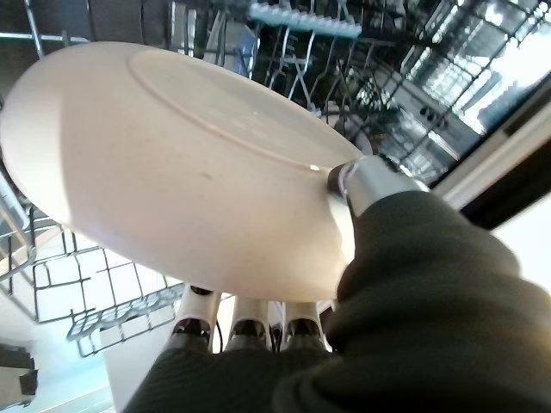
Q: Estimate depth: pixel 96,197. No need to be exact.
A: 9 cm
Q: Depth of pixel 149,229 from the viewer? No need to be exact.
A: 9 cm
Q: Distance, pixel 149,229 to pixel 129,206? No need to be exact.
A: 1 cm
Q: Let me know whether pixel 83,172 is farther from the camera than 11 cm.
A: No
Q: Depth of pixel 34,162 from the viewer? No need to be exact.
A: 9 cm
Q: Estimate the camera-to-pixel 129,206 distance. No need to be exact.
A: 9 cm
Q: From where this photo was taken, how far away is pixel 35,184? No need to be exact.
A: 9 cm
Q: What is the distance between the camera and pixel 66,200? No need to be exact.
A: 9 cm
